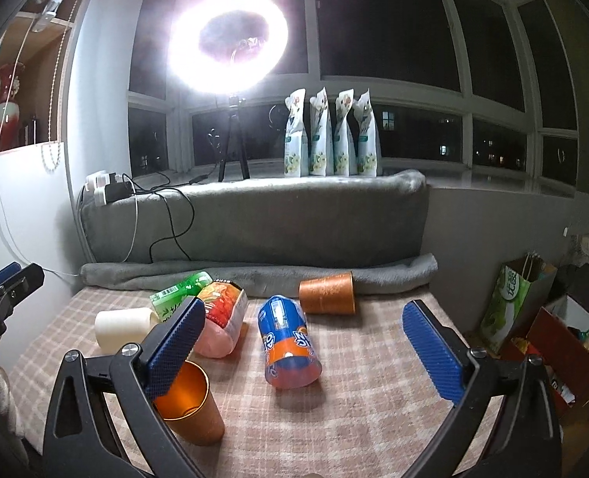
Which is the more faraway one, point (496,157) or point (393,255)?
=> Point (496,157).
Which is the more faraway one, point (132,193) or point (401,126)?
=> Point (401,126).
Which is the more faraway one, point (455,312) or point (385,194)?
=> Point (455,312).
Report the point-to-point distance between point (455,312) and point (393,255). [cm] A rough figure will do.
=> 29 cm.
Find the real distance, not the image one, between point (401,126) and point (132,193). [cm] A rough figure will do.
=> 121 cm.
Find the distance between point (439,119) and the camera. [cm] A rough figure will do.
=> 103 cm.
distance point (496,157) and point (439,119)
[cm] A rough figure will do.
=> 49 cm.
